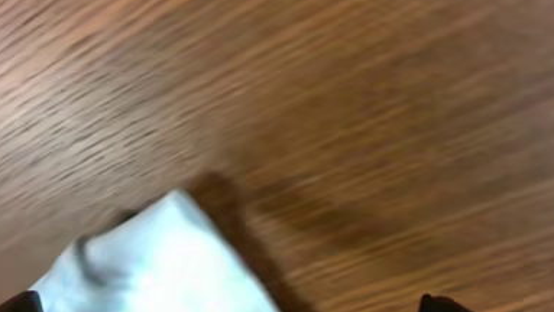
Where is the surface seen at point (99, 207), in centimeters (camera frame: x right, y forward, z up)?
(-5.6, 14.4, -1.6)

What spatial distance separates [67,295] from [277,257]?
0.068 meters

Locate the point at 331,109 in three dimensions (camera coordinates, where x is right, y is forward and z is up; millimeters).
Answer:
(14, 126, 13)

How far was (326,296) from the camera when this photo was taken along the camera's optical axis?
14.3cm

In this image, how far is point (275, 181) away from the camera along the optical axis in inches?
5.28

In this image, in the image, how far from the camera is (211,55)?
0.413 feet

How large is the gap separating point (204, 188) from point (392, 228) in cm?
5.5

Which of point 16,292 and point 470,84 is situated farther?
point 16,292

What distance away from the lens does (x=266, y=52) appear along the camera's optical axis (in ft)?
0.407

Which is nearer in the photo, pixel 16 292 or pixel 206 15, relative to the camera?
pixel 206 15

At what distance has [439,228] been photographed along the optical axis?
0.132 m

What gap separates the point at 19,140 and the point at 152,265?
0.057 meters

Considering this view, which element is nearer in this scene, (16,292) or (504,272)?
(504,272)

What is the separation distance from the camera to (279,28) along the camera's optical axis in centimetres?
12.2

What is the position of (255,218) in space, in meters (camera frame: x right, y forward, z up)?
(-0.007, 0.138, -0.018)

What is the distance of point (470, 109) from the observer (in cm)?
12.2

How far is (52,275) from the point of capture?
0.152 m

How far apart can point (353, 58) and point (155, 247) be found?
78mm

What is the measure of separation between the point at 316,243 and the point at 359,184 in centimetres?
2.2

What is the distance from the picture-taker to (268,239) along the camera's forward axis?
0.459ft

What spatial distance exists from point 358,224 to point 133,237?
0.066 metres
